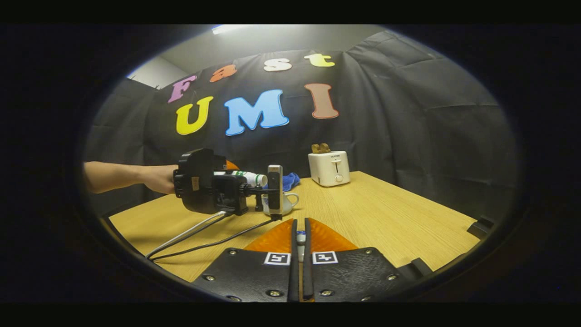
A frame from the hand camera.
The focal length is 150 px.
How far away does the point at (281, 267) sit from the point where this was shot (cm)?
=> About 6.4 cm from the camera.
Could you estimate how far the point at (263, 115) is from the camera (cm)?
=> About 71.2 cm.
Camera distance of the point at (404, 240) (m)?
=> The depth is 0.151 m.
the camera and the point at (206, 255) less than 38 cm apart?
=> Yes.
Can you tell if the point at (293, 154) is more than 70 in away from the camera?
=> No.
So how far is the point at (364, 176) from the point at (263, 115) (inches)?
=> Close to 23.7 in.
